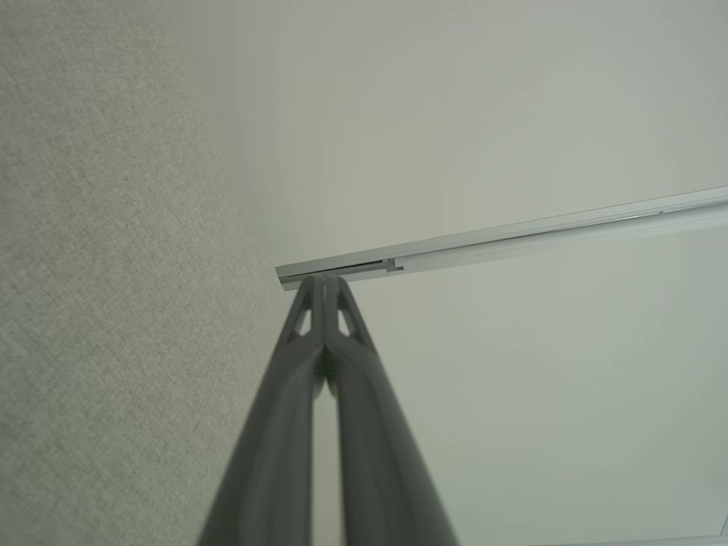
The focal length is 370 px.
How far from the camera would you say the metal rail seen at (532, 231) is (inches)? 27.8 inches
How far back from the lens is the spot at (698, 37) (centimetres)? 54.6 centimetres
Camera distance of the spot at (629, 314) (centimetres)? 77.7 centimetres
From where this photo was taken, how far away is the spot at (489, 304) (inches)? 30.9 inches
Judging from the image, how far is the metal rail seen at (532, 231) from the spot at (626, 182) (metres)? 0.168 metres
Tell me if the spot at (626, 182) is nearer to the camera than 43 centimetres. no
